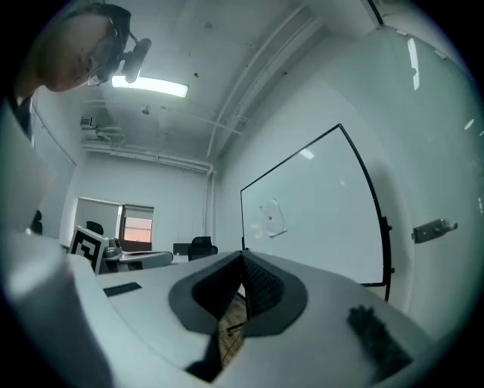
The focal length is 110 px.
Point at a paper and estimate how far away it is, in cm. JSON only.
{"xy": [273, 220], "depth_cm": 91.2}
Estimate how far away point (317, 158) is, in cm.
64.2
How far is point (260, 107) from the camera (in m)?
1.96
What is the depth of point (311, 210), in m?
0.64
